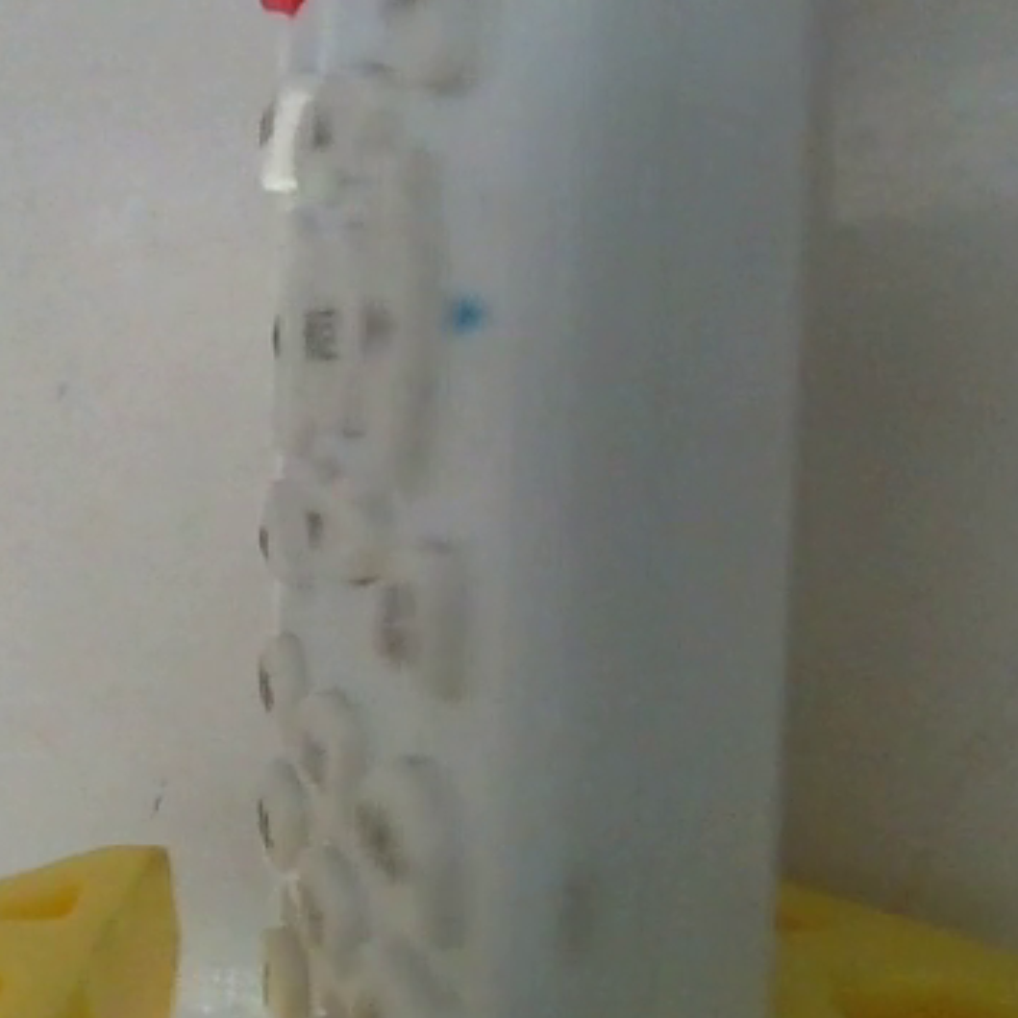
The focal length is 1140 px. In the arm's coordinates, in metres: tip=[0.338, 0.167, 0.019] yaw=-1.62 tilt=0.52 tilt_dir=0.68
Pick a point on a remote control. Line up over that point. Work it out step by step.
Remote control: pixel (546, 439)
Spot straight below the gripper: (411, 904)
Gap right in the picture ≈ 0.019 m
Gap up in the picture ≈ 0.040 m
Picture right, in the arm's axes = (cos(yaw), sin(yaw)) = (cos(-1.62), sin(-1.62)) = (-0.049, -0.999)
Picture up, in the arm's axes = (-sin(yaw), cos(yaw)) = (0.999, -0.049)
Move = gap right × picture right + gap up × picture up = 0.019 × (-0.049, -0.999) + 0.040 × (0.999, -0.049) = (0.039, -0.021) m
Target = tip + move = (0.338, 0.167) + (0.039, -0.021) = (0.377, 0.146) m
Distance to move = √(0.039² + (-0.021)²) = 0.044 m
Lined up to begin with (within 0.02 m)? 0.044 ≥ 0.02, so no
